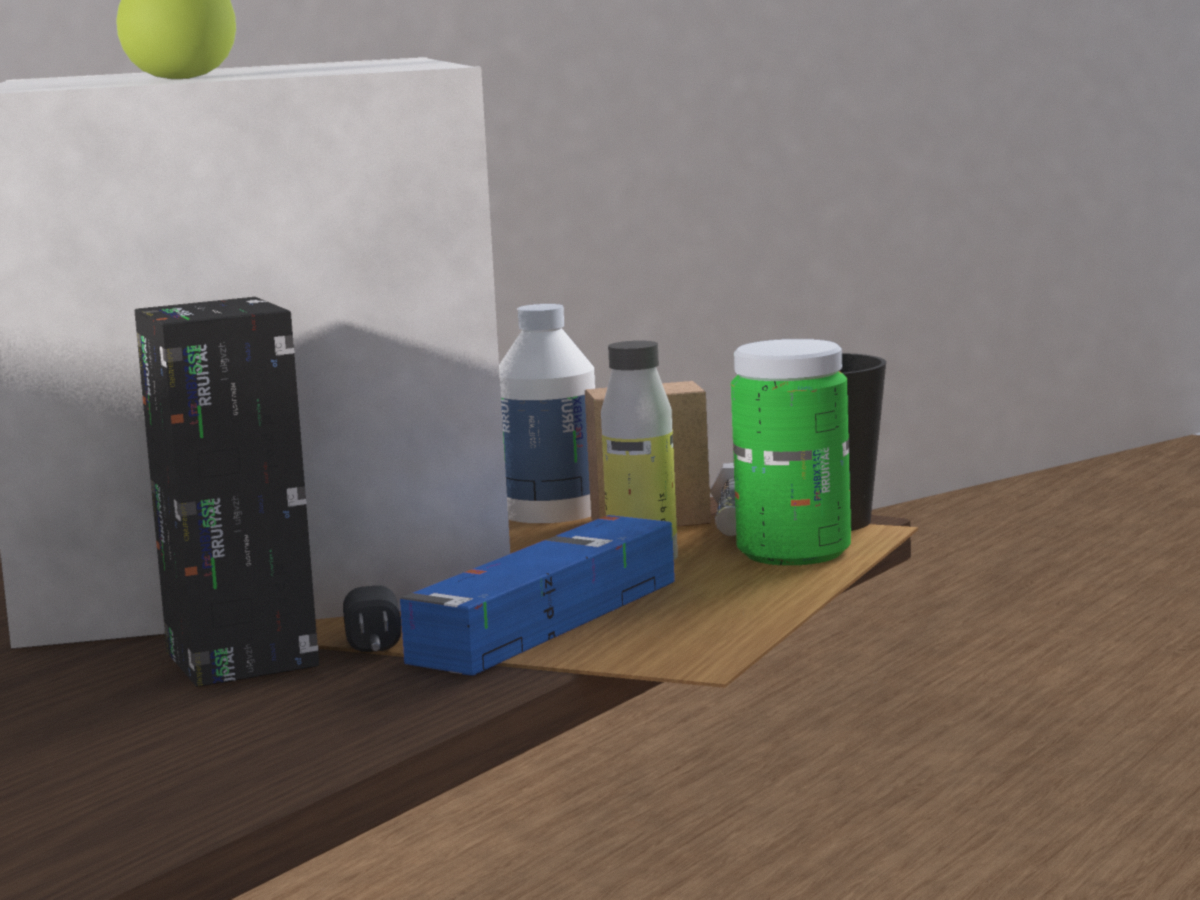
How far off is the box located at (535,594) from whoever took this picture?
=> Around 1135 mm
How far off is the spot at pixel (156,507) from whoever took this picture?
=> Around 1135 mm
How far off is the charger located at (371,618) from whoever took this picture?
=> Around 1139 mm
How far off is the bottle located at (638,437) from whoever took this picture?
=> Around 1274 mm
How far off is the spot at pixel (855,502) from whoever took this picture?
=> Around 1344 mm
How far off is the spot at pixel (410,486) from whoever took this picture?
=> Around 1208 mm
